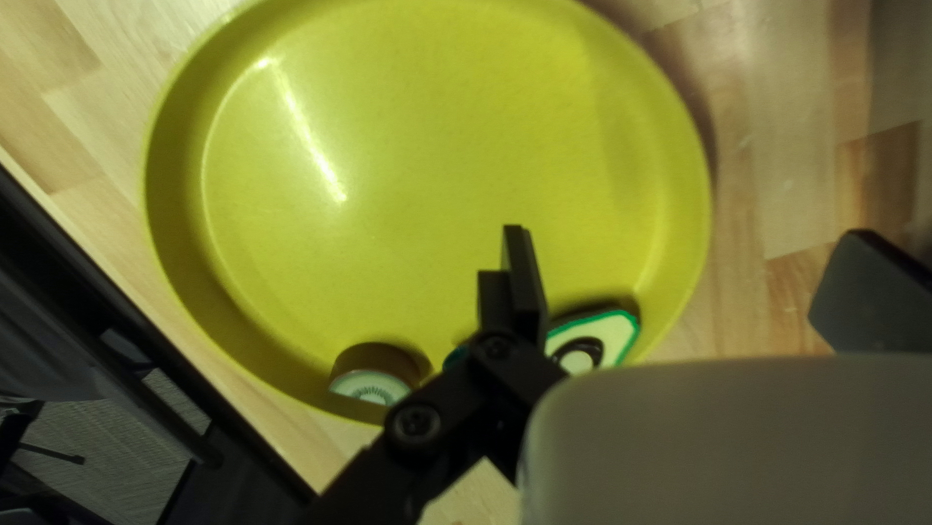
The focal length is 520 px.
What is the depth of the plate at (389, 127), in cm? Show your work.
Actual span: about 24.6 cm
Edges: (147, 212), (710, 212)
Apparent span = 710 - 147 = 563 px
Depth = focal length * actual span / apparent span = 520 * 24.6 / 563 = 22.7 cm
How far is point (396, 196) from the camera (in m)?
0.24
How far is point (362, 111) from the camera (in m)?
0.22
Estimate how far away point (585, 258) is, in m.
0.26
